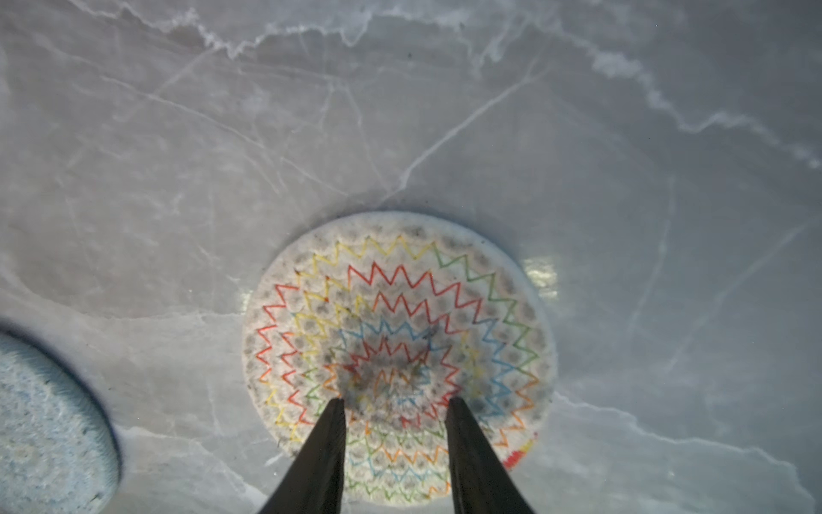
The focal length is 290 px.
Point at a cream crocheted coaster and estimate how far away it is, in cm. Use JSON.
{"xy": [401, 311], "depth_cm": 8.9}
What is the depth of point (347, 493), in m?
0.113
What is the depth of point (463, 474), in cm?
7.5
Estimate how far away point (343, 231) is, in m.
0.087
